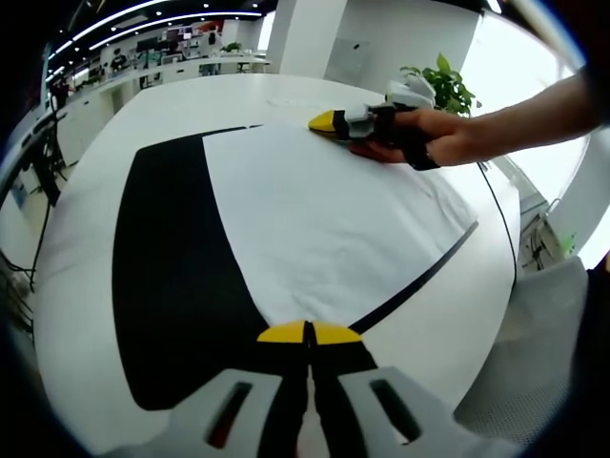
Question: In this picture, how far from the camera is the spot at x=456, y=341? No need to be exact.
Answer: 0.13 m

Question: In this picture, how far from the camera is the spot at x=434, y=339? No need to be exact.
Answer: 0.13 m

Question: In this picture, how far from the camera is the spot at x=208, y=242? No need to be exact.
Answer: 0.15 m

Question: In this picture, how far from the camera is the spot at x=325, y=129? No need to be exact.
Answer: 0.27 m

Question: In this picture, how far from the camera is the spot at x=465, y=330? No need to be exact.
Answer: 0.14 m

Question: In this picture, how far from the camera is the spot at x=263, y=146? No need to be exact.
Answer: 0.25 m

